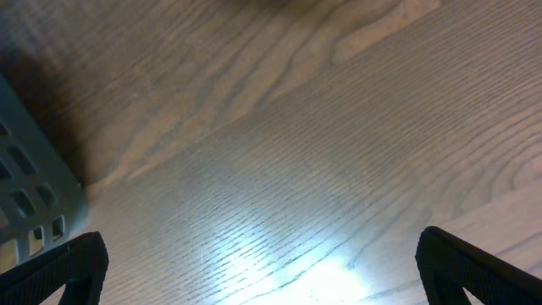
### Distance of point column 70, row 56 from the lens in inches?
Around 9.9 inches.

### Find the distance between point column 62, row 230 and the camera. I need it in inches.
Around 8.6 inches.

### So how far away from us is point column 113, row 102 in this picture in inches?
Around 10.0 inches.

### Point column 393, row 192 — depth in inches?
Around 10.0 inches.

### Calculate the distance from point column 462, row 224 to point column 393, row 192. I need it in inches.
Around 2.9 inches.

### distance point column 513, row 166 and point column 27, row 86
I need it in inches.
Around 17.9 inches.

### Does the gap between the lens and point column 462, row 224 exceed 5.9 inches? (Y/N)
Y.

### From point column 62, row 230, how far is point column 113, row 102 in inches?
Around 4.6 inches.

